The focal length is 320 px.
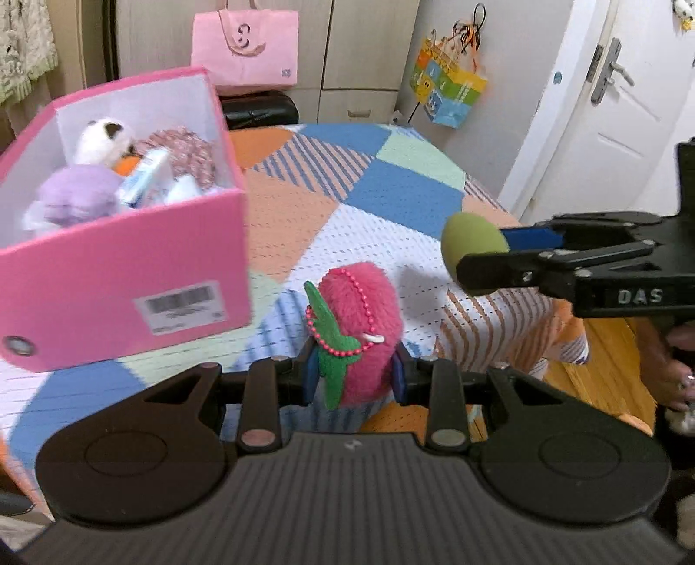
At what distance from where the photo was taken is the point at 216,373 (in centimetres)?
9.0

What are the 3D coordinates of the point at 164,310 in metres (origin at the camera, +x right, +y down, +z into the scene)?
(-0.107, 0.024, 0.163)

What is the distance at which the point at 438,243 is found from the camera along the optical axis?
1.025 ft

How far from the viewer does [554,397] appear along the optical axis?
0.069 meters

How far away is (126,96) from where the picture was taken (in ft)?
0.893

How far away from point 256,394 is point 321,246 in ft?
0.690

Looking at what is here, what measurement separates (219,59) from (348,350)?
947mm

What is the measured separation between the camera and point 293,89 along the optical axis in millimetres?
1027

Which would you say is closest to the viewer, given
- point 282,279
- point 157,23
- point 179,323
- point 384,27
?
point 179,323

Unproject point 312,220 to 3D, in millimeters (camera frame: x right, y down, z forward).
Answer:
(-37, -46, 307)

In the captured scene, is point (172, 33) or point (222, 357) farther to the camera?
point (172, 33)

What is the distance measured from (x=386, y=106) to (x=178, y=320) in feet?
4.317

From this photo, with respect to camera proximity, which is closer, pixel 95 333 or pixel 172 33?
pixel 95 333

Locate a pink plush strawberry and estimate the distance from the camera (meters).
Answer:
(369, 322), 0.128 meters

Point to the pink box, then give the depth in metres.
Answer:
[130, 278], 0.137 metres

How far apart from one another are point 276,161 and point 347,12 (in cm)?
90.7

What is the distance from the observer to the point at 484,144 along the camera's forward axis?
87.7 centimetres

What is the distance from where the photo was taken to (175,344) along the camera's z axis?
0.630ft

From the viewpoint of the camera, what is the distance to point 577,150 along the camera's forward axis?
0.767m
